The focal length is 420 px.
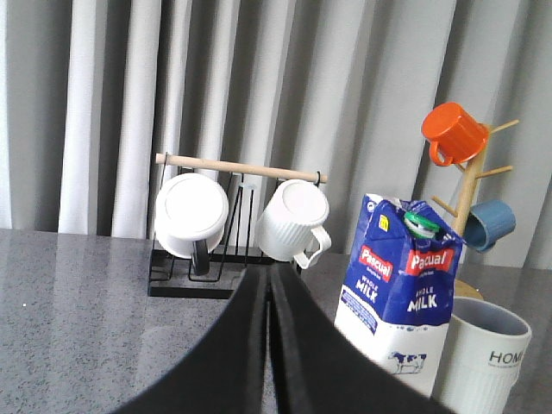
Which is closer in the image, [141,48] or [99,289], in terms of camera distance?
[99,289]

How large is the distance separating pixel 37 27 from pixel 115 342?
476 millimetres

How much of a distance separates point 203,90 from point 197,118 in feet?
0.158

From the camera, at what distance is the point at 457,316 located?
44.7 centimetres

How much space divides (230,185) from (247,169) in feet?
0.521

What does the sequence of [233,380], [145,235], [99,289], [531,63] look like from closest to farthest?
[233,380] → [99,289] → [145,235] → [531,63]

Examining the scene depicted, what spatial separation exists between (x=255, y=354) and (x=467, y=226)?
72.3 cm

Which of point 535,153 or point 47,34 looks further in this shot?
point 535,153

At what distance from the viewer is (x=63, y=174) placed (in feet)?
2.211

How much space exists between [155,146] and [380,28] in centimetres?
43.8

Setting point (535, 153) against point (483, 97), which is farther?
point (535, 153)

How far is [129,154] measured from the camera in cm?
67.8

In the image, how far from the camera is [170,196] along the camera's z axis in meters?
0.495

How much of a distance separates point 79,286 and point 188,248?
147 mm

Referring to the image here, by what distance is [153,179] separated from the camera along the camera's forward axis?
27.72 inches

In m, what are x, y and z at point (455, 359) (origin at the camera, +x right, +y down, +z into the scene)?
(0.171, 0.163, 0.406)

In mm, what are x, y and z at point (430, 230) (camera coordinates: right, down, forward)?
(126, 35, 347)

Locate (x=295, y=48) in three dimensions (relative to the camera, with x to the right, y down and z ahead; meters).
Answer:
(0.033, -0.240, 0.732)

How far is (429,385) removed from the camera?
38.2 cm

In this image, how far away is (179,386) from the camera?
6.3 centimetres

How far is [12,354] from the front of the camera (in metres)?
0.395

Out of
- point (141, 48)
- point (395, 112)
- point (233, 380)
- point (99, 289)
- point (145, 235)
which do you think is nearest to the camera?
point (233, 380)

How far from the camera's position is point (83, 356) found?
40.9 cm
